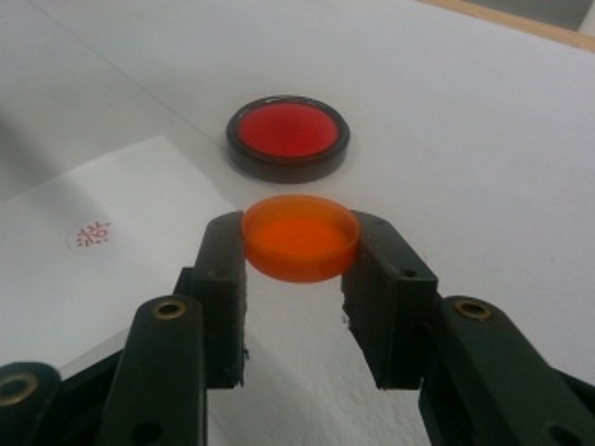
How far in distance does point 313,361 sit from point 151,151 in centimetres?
15.1

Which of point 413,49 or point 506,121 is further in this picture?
point 413,49

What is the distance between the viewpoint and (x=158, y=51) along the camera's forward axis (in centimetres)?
31.5

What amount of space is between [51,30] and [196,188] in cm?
25.5

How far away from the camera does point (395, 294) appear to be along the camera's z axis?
7.2cm

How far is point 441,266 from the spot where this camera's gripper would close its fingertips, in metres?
0.094

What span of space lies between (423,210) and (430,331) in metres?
0.140

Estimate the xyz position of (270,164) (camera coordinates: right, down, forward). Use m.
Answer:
(-0.014, -0.030, 0.206)

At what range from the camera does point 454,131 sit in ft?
0.834

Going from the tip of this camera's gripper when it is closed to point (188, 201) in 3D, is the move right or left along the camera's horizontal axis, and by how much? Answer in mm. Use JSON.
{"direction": "left", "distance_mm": 53}

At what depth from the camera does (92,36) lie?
12.95 inches

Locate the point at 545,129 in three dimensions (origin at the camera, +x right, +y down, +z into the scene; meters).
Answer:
(0.151, -0.057, 0.260)

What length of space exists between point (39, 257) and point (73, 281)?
0.024 m

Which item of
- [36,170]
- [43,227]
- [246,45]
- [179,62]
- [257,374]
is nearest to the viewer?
[257,374]

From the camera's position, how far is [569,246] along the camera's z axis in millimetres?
194

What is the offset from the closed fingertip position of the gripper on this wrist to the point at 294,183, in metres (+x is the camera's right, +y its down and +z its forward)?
(0.000, -0.027, 0.101)

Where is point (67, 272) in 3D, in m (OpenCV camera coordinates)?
(-0.099, 0.021, 0.166)

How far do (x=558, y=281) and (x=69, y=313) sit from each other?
202mm

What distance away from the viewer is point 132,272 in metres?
0.168

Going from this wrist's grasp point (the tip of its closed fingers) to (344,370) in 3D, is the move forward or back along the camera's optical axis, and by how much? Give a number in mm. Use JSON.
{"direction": "forward", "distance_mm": 33}

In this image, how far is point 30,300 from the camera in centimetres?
15.5

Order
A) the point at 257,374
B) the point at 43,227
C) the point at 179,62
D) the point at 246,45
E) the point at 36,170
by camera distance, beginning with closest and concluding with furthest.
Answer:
the point at 257,374 → the point at 43,227 → the point at 36,170 → the point at 179,62 → the point at 246,45

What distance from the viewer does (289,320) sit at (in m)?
0.158

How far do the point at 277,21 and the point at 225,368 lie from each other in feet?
1.186

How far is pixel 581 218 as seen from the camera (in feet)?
0.678

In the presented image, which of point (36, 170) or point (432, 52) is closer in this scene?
point (36, 170)

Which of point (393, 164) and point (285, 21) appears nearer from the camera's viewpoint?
point (393, 164)
